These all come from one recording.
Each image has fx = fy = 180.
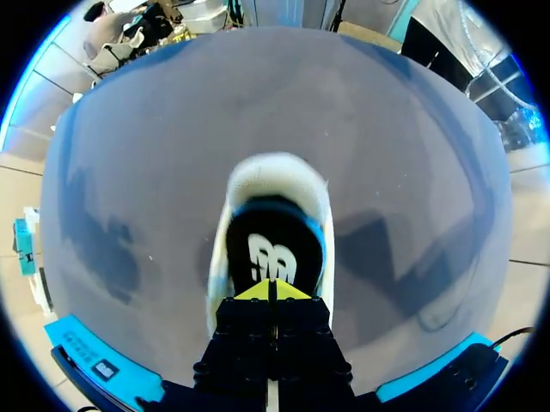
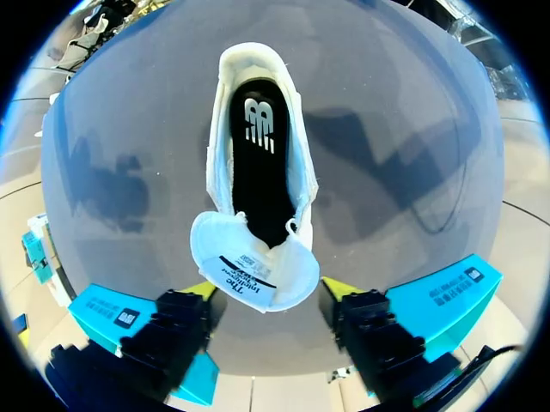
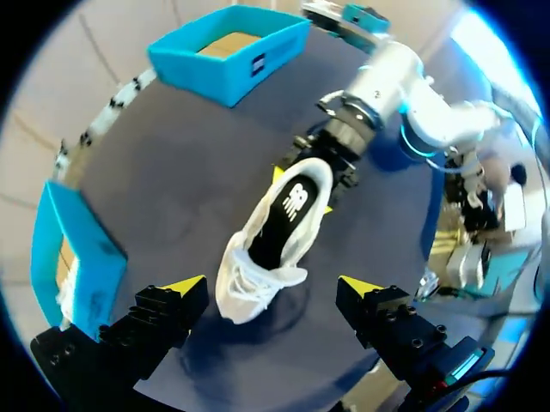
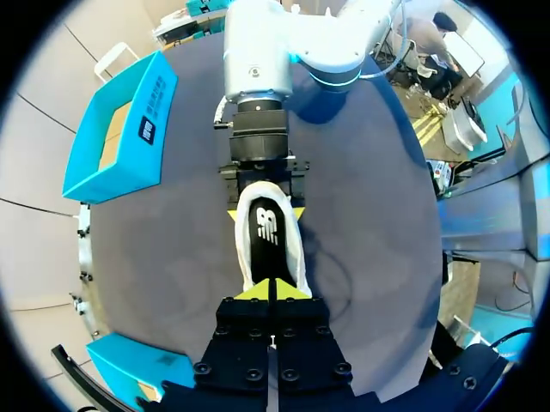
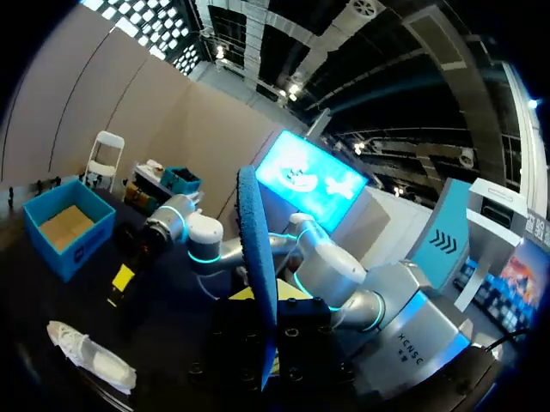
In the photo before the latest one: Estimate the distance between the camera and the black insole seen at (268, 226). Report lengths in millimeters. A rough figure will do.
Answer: 286
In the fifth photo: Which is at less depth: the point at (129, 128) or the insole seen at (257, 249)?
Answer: insole seen at (257, 249)
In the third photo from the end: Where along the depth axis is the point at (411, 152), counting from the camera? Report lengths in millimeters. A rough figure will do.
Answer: 287
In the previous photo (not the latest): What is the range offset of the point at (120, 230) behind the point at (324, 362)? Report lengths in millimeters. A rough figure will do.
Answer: 291
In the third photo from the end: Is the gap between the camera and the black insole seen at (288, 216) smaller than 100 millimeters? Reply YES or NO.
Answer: NO
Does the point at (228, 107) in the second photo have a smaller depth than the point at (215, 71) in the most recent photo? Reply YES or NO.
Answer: YES
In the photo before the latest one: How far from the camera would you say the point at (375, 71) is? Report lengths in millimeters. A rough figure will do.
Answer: 375
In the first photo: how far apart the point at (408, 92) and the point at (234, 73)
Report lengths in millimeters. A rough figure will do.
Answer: 279
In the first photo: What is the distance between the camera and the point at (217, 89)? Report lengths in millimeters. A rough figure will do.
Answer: 195
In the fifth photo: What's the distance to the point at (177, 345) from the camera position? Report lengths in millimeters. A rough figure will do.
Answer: 408
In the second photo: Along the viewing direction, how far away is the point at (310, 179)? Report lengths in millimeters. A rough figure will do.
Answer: 120
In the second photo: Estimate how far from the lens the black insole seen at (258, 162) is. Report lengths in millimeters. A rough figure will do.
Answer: 183
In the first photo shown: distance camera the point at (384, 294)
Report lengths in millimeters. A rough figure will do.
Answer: 178
